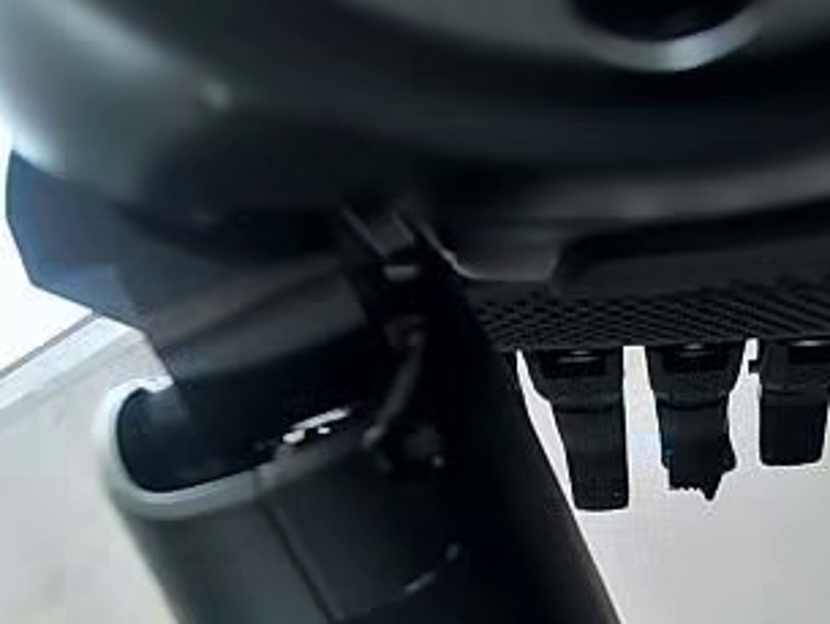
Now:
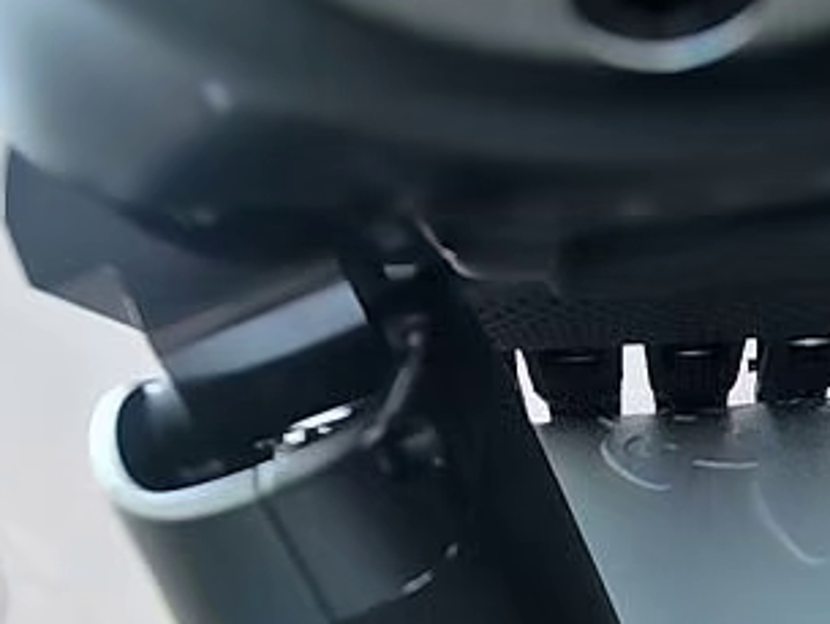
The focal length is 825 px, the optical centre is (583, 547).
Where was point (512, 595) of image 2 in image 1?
on the gripper
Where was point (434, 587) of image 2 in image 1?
on the gripper
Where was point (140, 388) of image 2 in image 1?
on the gripper
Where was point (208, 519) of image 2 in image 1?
on the gripper
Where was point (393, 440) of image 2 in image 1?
on the gripper
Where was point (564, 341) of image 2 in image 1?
on the gripper
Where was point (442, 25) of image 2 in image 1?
on the gripper
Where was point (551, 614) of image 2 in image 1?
on the gripper
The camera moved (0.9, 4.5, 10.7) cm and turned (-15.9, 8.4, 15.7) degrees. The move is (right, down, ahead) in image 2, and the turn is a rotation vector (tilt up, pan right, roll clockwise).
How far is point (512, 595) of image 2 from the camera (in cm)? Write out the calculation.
Match in image 1: it moves with the camera, so can't triangulate
Estimated depth ≈ 6.8 cm
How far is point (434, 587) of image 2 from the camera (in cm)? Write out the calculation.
Match in image 1: it moves with the camera, so can't triangulate
Estimated depth ≈ 6.4 cm
